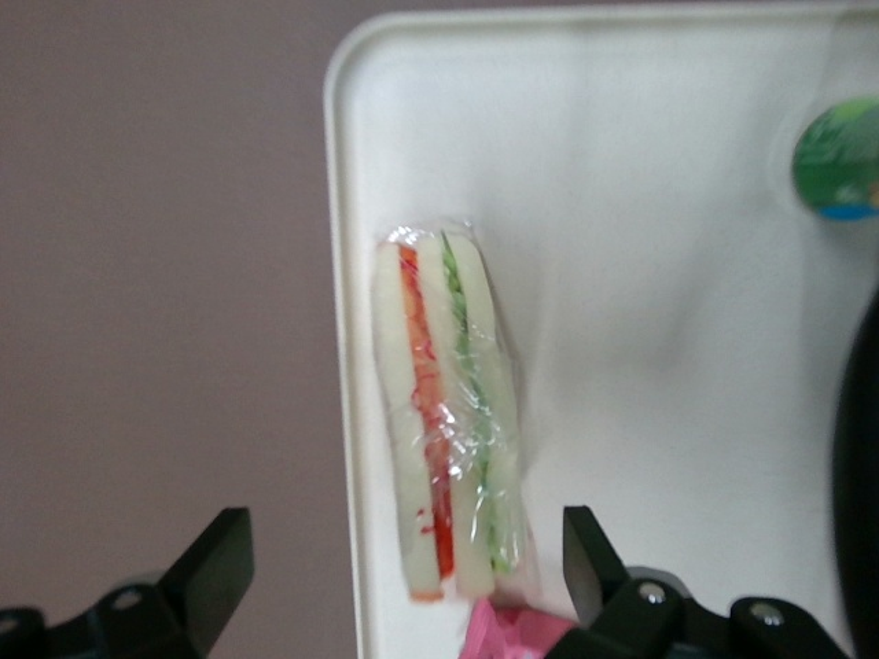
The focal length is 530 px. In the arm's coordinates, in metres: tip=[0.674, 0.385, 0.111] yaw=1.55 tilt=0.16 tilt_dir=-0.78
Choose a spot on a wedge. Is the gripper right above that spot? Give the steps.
Wedge: at (447, 413)
Going straight down, the gripper lands at: (446, 399)
Gap right in the image ≈ 0.000 m
Gap up in the image ≈ -0.007 m
Image right, in the arm's axes = (cos(yaw), sin(yaw)) = (cos(1.55), sin(1.55)) = (0.021, 1.000)
Image up, in the arm's axes = (-sin(yaw), cos(yaw)) = (-1.000, 0.021)
Move = gap right × image right + gap up × image up = 0.000 × (0.021, 1.000) + (-0.007) × (-1.000, 0.021) = (0.007, 0.000) m
New position = tip + move = (0.674, 0.385) + (0.007, 0.000) = (0.681, 0.385) m
Distance to move = √(0.007² + 0.000²) = 0.007 m
Lined up (within 0.02 m)? 0.007 < 0.02, so yes
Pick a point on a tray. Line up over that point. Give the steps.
Tray: at (659, 205)
Going straight down, the gripper lands at: (446, 399)
Gap right in the image ≈ 0.096 m
Gap up in the image ≈ 0.083 m
Image right, in the arm's axes = (cos(yaw), sin(yaw)) = (cos(1.55), sin(1.55)) = (0.021, 1.000)
Image up, in the arm's axes = (-sin(yaw), cos(yaw)) = (-1.000, 0.021)
Move = gap right × image right + gap up × image up = 0.096 × (0.021, 1.000) + 0.083 × (-1.000, 0.021) = (-0.081, 0.098) m
New position = tip + move = (0.674, 0.385) + (-0.081, 0.098) = (0.593, 0.483) m
Distance to move = √((-0.081)² + 0.098²) = 0.127 m
Lined up already (within 0.02 m)? 0.127 ≥ 0.02, so no
